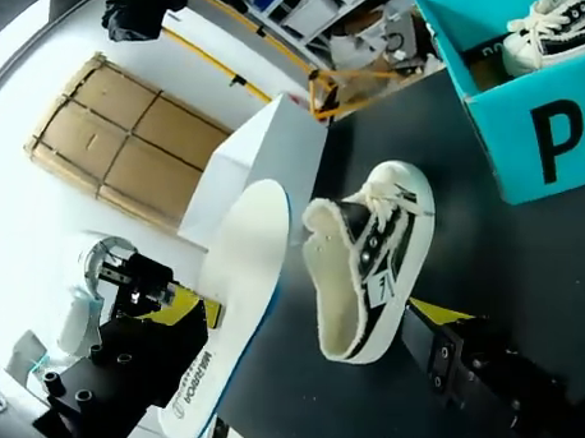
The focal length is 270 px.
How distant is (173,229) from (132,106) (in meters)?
0.807

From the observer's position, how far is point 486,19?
0.240 metres

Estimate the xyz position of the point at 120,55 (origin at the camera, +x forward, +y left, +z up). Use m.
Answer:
(1.394, 1.272, 1.163)

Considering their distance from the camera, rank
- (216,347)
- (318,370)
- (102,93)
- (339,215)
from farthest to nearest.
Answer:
(102,93) > (318,370) > (339,215) > (216,347)

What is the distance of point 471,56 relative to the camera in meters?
0.297

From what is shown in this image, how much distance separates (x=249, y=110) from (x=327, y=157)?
1672mm

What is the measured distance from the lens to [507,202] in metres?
0.225

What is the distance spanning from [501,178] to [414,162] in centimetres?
17.5

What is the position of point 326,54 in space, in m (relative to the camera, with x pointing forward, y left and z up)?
(2.211, -0.308, 1.567)

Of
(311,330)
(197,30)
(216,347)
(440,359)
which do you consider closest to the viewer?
(440,359)

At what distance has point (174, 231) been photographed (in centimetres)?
141.6

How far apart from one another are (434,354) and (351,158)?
0.446 m

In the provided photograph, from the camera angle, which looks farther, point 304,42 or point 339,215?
point 304,42

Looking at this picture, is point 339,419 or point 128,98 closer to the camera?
point 339,419

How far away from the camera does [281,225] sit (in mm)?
195

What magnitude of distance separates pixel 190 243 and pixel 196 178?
396 mm

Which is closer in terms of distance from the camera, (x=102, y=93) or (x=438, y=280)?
(x=438, y=280)

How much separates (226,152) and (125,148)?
2.989ft

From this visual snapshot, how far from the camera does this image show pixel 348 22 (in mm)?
1873

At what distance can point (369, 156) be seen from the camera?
1.477ft

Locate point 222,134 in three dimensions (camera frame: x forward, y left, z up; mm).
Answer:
(1695, 468, 557)

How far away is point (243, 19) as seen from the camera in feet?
5.095

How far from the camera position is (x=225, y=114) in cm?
185.8
